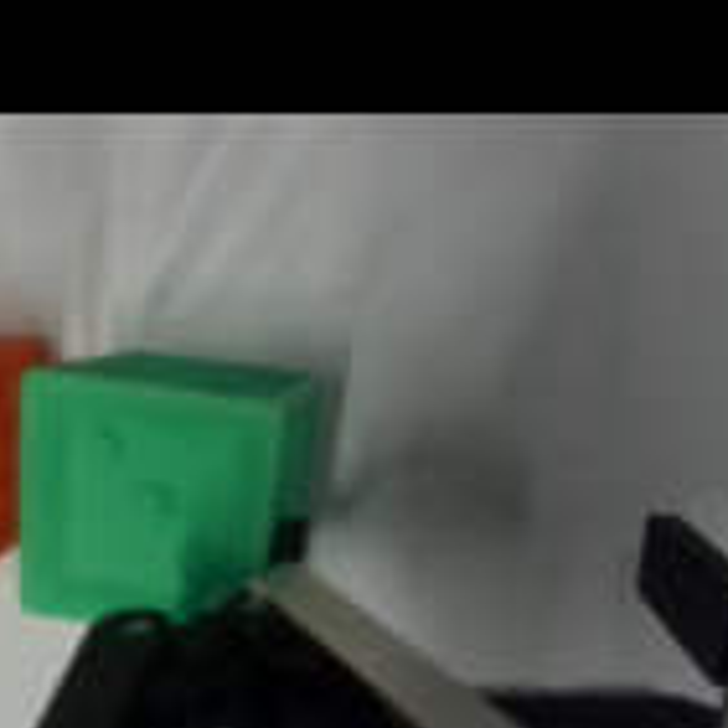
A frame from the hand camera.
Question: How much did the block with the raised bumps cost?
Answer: The photo can't tell.

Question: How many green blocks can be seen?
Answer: There is one green block.

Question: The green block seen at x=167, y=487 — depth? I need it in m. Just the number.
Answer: 0.124

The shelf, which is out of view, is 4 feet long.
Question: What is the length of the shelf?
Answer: 4 feet

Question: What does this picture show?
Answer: A blurry close-up shows a green block with raised round bumps near black gripper parts, with a reddish-orange object at the left edge and a pale grey-white background.

